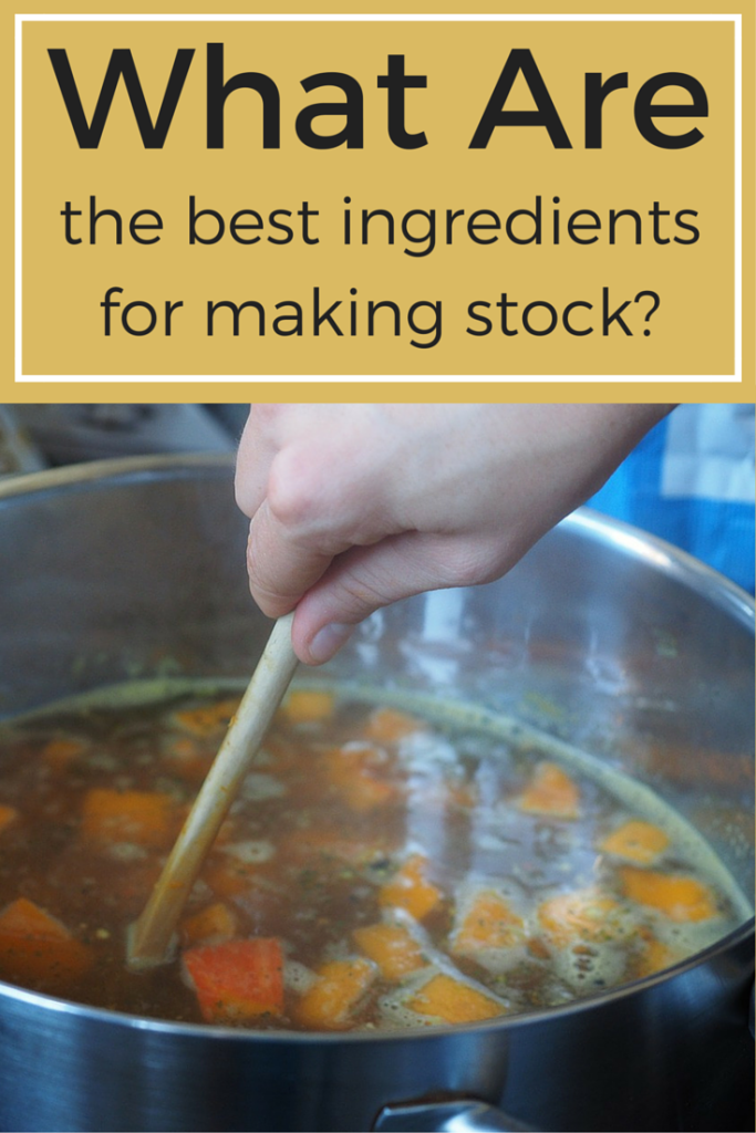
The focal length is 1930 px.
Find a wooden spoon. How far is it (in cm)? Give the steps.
Position in the image: (211, 800)
Opposite edges: (137, 966), (290, 616)
Span in the image = √((290 - 137)² + (966 - 616)²) = 382 px
True span ≈ 15.0 cm
Depth = focal length · true span / span in the image = 1930 · 15.0 / 382 = 75.8 cm
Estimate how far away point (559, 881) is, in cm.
94.6
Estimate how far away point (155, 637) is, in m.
1.09
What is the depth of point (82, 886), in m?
0.88
